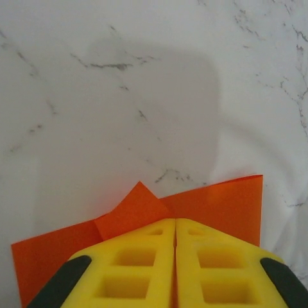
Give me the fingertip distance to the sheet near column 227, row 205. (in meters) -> About 0.028 m straight-line.
